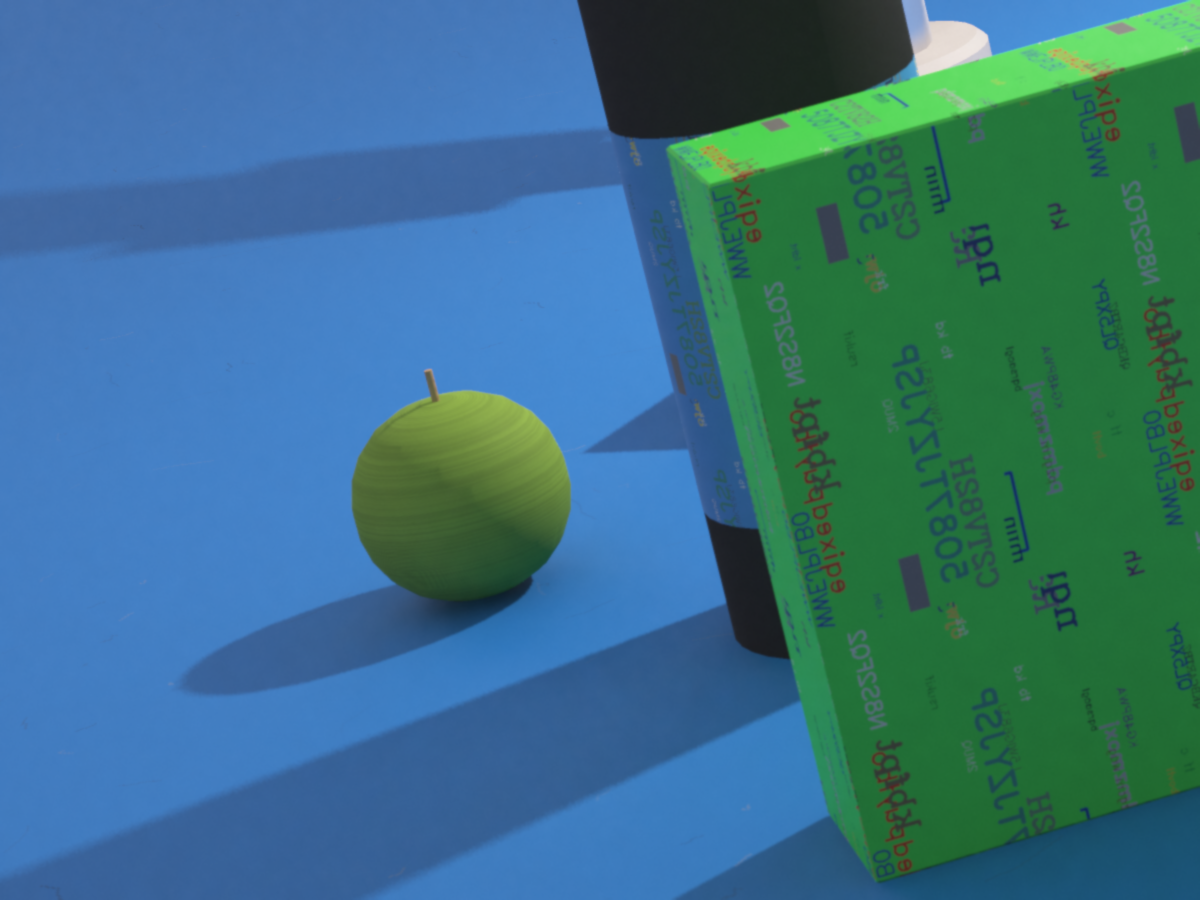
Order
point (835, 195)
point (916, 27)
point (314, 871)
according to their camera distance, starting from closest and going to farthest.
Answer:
point (835, 195), point (314, 871), point (916, 27)

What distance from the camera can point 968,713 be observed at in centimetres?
100.5

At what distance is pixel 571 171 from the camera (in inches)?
72.93

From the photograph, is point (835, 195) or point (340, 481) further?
point (340, 481)

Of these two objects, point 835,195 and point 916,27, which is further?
point 916,27

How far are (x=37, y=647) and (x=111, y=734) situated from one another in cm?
11.2

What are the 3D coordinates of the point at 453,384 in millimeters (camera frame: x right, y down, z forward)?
(-55, -24, 1554)

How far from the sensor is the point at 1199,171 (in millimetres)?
982

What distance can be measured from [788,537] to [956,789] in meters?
0.076

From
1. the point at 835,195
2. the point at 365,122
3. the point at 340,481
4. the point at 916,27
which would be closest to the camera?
the point at 835,195

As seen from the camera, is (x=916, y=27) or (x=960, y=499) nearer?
(x=960, y=499)

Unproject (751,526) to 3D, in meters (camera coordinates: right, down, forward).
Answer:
(0.043, 0.021, 1.170)

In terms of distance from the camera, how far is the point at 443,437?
1272 millimetres

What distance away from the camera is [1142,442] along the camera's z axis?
3.268 ft

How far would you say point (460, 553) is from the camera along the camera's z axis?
127.0 cm

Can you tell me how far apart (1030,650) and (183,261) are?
0.922 metres

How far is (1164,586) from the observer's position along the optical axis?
100.6cm

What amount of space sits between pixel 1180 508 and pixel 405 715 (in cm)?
29.6

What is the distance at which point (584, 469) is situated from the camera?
1408 mm

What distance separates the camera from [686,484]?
1.363 meters

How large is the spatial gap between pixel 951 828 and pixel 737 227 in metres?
0.160

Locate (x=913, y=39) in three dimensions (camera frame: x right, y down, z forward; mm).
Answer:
(131, -172, 1742)

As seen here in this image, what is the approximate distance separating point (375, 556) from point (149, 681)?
83 mm
